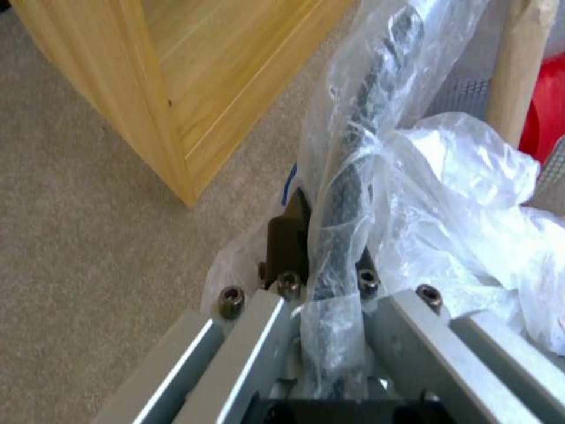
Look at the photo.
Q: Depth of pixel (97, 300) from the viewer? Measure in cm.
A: roughly 41.9 cm
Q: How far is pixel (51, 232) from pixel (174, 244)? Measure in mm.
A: roughly 191 mm
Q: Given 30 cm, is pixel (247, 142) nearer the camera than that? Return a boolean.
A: false
